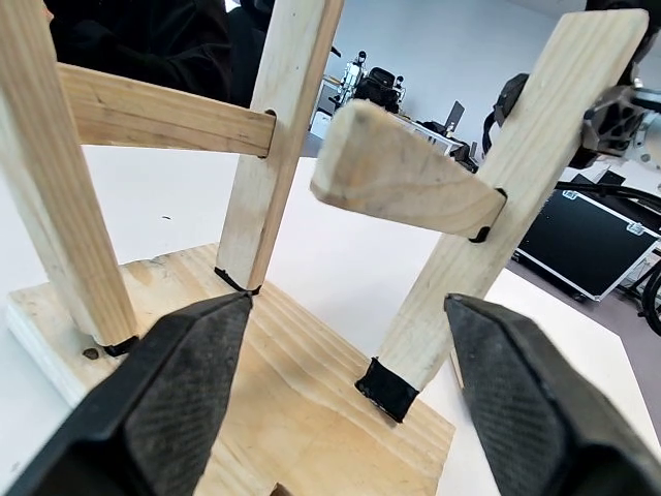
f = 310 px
Operator: The spot at x=502, y=132 and the spot at x=431, y=319: distance (mm)?
Robot: Approximately 113 millimetres
Operator: depth of the spot at x=314, y=445
Answer in mm.
Robot: Approximately 172 millimetres
Operator: From the camera, how far is the spot at x=280, y=414 (mm)?
Robot: Approximately 178 millimetres
Operator: Which has the larger depth value, the spot at x=446, y=440 or the spot at x=431, y=319?
Robot: The spot at x=446, y=440
Operator: How far away does the spot at x=129, y=318 sit from the point where this was shot (mm)?
Robot: Approximately 161 millimetres
Operator: between the spot at x=27, y=190 and the spot at x=502, y=132 which is further from camera
Robot: The spot at x=502, y=132
Operator: Checking: how far is the spot at x=446, y=440 from the spot at x=314, y=445 (mm)?
Robot: Approximately 96 millimetres
